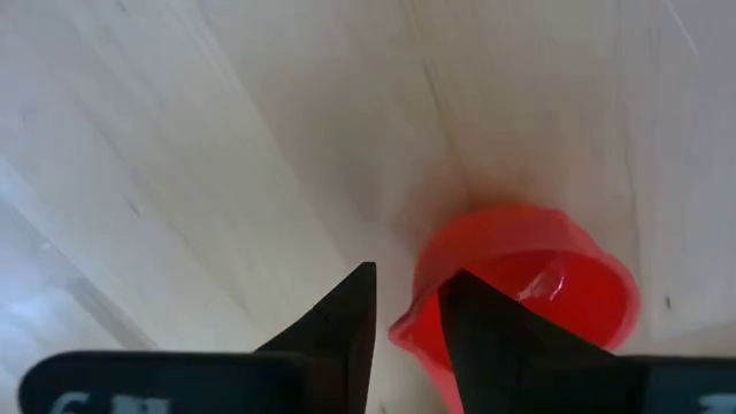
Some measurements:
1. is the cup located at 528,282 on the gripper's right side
yes
